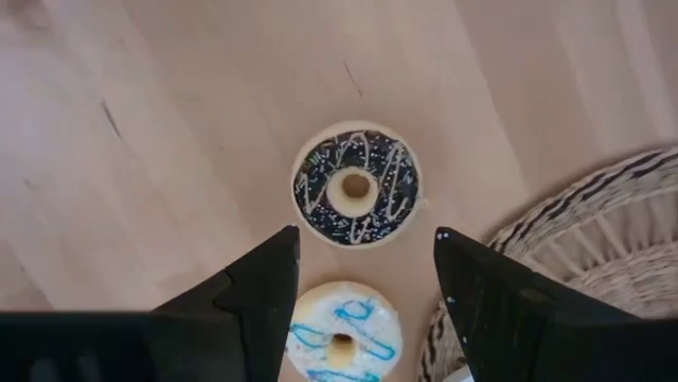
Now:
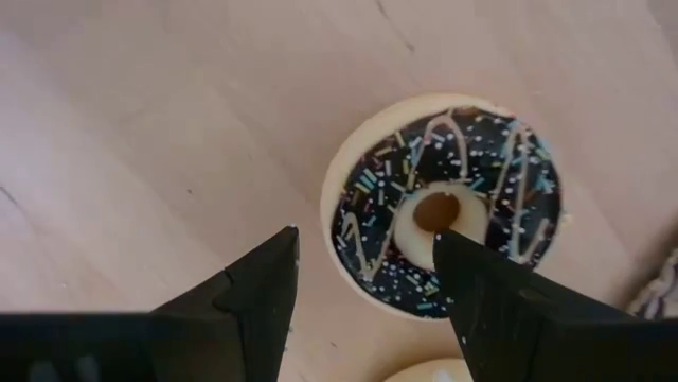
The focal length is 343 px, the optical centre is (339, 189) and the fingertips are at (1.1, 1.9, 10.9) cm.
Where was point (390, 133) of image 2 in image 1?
[332, 136]
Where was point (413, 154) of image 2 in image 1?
[341, 149]
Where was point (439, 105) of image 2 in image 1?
[361, 126]
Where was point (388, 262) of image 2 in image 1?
[320, 204]
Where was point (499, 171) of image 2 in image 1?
[384, 167]
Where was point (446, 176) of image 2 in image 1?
[357, 164]
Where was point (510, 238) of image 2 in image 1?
[387, 204]
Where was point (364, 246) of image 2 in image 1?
[309, 193]
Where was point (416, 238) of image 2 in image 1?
[338, 194]
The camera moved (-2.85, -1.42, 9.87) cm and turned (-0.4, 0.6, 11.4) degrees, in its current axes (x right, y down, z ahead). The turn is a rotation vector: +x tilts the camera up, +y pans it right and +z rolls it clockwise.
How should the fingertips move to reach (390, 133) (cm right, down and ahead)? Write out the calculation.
Match in image 1: (332, 136)
Lens distortion: small
With the camera's turn undone = (332, 136) rotated by (0.4, -0.6, -11.4) degrees = (318, 136)
Shift in x = 318 − 390 = -72 px
Pixels from centre = 318 − 339 = -21 px
Depth = (focal length × move right − pixels from centre × move ahead) / shift = (343 × (-2.85) − (-21) × 9.87) / (-72) = (-977.55 − (-207.27)) / (-72) = -770.28 / (-72) = 10.7 cm
Right of the camera = (x − centre x) × depth / focal length = (390 − 339) × 10.7 / 343 = 1.6 cm
Down from the camera = (y − centre y) × depth / focal length = (133 − 189) × 10.7 / 343 = -1.7 cm
Offset = (right, down, depth) − fingertips = (1.6, -1.7, 10.7) − (1.1, 1.9, 10.9) = (0.5, -3.6, -0.2) cm
Is that point where the fingertips would close? no
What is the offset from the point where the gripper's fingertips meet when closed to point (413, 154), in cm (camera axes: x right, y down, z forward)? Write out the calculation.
Match in image 1: (341, 149)
Lens distortion: small
With the camera's turn undone = (341, 149) rotated by (0.4, -0.6, -11.4) degrees = (329, 147)
Shift in x = 329 − 413 = -84 px
Pixels from centre = 329 − 339 = -10 px
Depth = (focal length × move right − pixels from centre × move ahead) / shift = (343 × (-2.85) − (-10) × 9.87) / (-84) = (-977.55 − (-98.7)) / (-84) = -878.85 / (-84) = 10.5 cm
Right of the camera = (x − centre x) × depth / focal length = (413 − 339) × 10.5 / 343 = 2.3 cm
Down from the camera = (y − centre y) × depth / focal length = (154 − 189) × 10.5 / 343 = -1.1 cm
Offset = (right, down, depth) − fingertips = (2.3, -1.1, 10.5) − (1.1, 1.9, 10.9) = (1.2, -3.0, -0.4) cm
Is that point where the fingertips would close? no
